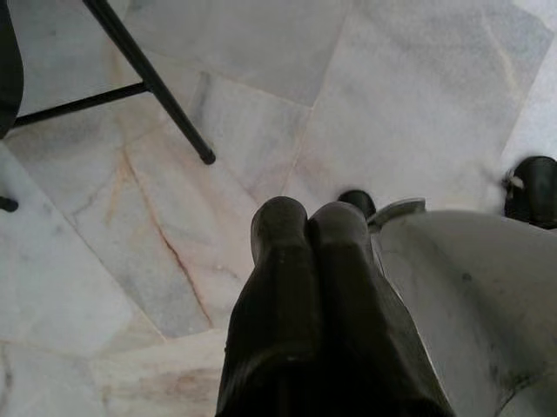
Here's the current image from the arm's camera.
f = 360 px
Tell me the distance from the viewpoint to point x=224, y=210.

Point x=224, y=210 sits about 650mm away.

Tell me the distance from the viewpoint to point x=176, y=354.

Point x=176, y=354 sits about 709mm away.

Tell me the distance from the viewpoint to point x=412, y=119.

Point x=412, y=119 sits about 591mm away.

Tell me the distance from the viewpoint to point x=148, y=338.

Point x=148, y=338 sits about 710mm away.

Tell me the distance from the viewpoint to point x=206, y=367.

Point x=206, y=367 sits about 707mm away.

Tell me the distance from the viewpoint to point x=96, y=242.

Point x=96, y=242 sits about 690mm away.

